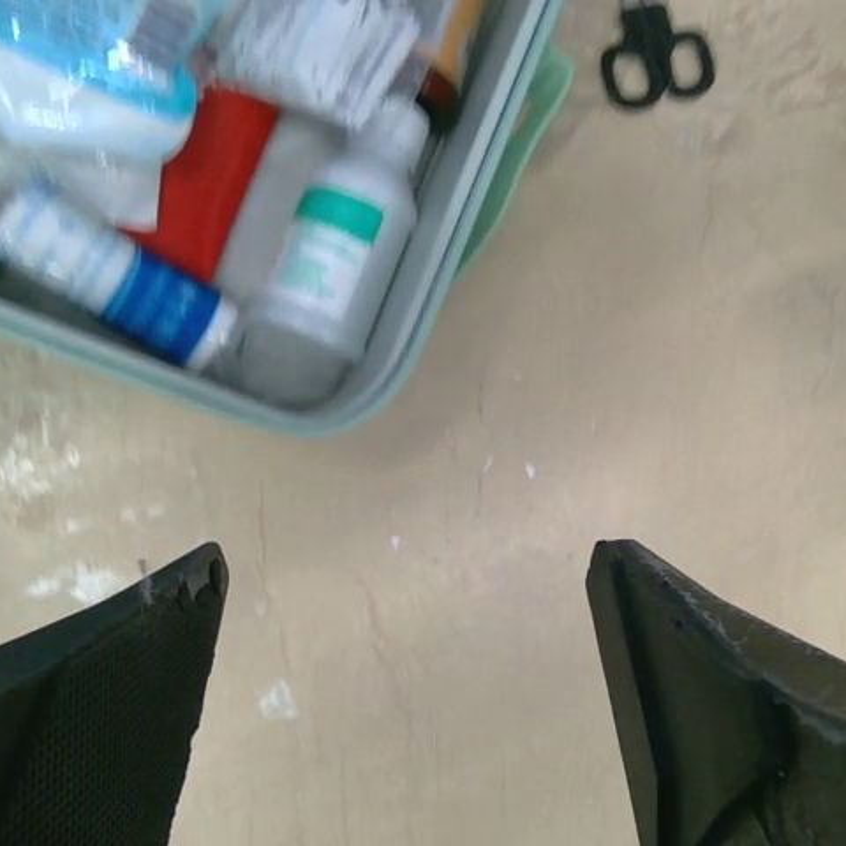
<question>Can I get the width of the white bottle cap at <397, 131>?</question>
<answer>22 millimetres</answer>
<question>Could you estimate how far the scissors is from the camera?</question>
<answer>365 millimetres</answer>
